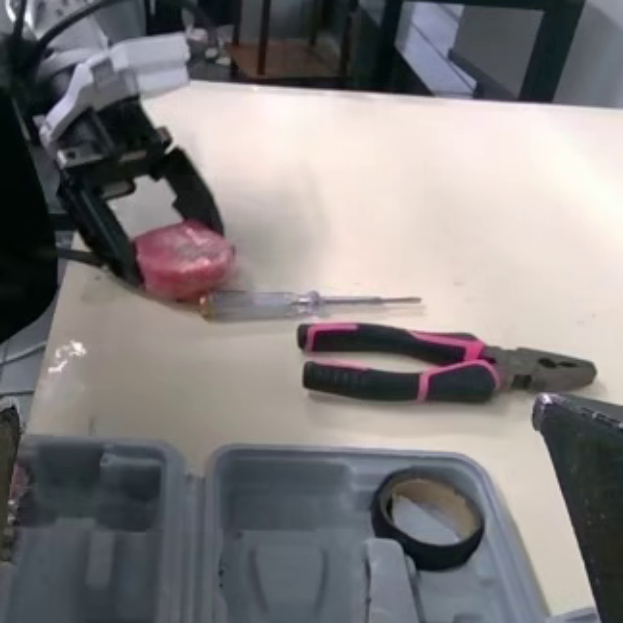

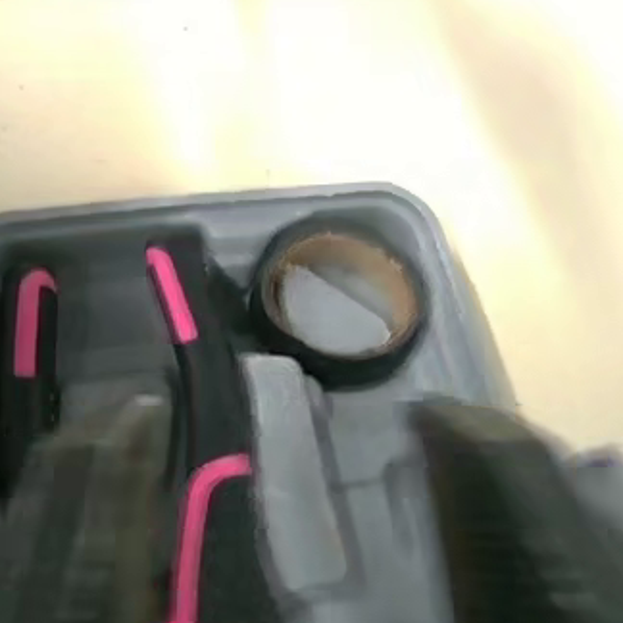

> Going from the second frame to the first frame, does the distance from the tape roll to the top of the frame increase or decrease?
Increase
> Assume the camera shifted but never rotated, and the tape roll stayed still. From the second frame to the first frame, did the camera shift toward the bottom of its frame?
No
